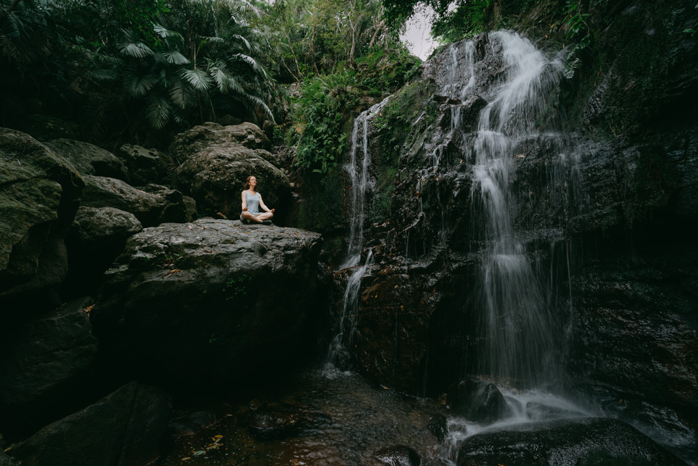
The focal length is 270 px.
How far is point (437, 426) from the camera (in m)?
3.441
